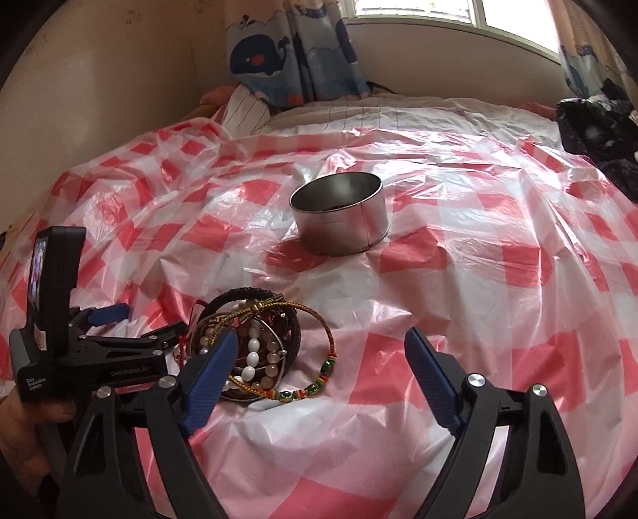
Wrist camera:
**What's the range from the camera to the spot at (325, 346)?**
163 mm.

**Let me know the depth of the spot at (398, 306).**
174 mm.

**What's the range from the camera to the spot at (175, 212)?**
336 mm.

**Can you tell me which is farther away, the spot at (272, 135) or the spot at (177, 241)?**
The spot at (272, 135).

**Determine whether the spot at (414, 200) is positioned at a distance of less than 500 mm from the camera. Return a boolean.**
True

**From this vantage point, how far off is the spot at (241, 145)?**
555 mm.

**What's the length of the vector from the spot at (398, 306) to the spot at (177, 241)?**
231 mm.

